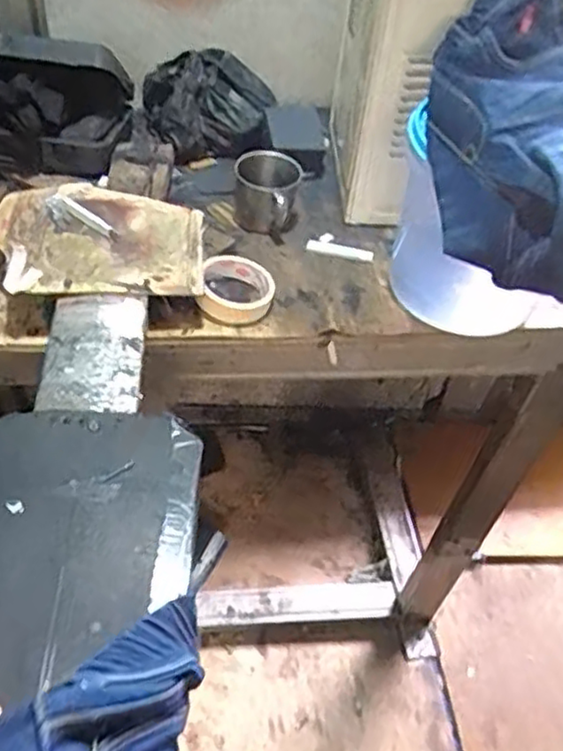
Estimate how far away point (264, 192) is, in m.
0.842
